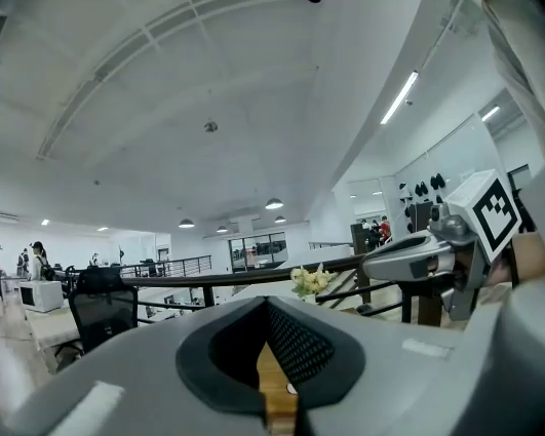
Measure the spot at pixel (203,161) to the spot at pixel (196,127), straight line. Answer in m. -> around 1.05 m
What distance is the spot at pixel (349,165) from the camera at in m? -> around 2.33 m
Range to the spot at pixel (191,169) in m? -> around 3.68 m
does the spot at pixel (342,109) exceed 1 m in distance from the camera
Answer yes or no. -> yes
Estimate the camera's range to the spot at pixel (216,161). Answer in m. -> around 3.61 m
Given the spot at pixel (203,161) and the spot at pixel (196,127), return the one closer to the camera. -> the spot at pixel (196,127)
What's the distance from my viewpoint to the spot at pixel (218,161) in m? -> around 3.62 m
